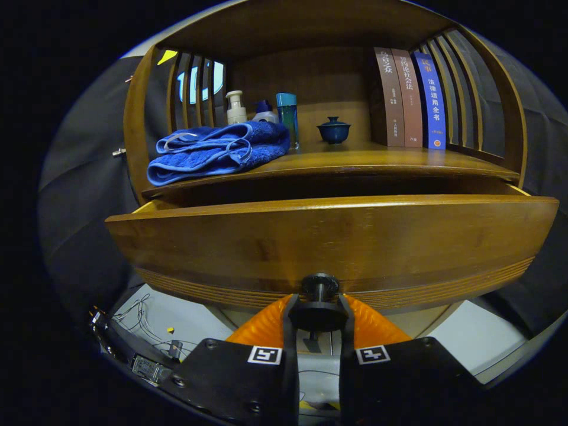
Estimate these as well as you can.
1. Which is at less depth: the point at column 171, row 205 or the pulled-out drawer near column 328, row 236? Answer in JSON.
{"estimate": "pulled-out drawer near column 328, row 236"}
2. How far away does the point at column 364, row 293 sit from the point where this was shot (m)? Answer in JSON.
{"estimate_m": 0.129}
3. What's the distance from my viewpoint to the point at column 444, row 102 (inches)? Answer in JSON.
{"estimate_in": 8.4}
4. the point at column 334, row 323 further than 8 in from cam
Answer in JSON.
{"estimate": false}
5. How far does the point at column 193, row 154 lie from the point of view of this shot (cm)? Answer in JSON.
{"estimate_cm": 21.1}
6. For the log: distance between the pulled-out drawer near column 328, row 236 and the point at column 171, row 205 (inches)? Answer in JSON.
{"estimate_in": 10.2}
